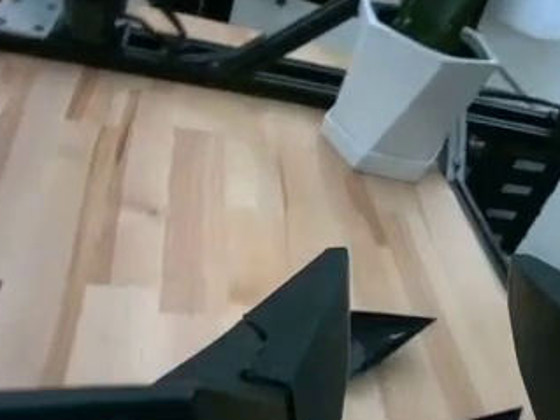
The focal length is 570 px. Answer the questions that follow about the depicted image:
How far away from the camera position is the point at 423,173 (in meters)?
0.56

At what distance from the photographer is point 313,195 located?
50.3cm

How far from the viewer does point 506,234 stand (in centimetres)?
77.1

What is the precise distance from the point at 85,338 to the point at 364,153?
0.971ft

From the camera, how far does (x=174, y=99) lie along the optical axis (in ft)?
1.89

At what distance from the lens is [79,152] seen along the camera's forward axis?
1.576 feet

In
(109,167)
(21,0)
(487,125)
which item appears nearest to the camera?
(109,167)

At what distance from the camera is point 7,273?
0.38 m

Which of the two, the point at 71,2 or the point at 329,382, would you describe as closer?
the point at 329,382

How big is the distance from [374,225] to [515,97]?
1.314ft

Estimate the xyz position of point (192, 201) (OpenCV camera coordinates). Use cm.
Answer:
(-6.6, -0.7, 46.4)

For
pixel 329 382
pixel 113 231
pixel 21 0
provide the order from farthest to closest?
pixel 21 0
pixel 113 231
pixel 329 382

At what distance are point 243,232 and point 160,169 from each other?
3.64 inches

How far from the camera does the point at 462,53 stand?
52.7 cm

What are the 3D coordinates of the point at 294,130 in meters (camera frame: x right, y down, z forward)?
(0.016, -0.081, 0.583)

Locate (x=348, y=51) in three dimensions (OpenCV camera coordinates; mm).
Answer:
(95, -218, 770)

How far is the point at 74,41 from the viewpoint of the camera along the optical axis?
0.57 m

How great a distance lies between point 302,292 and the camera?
3.42 inches

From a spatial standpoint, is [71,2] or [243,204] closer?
[243,204]

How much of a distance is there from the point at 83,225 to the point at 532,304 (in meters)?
0.37

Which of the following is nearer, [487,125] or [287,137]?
[287,137]

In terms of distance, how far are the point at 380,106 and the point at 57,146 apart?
0.27 metres

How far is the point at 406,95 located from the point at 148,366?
0.31 m
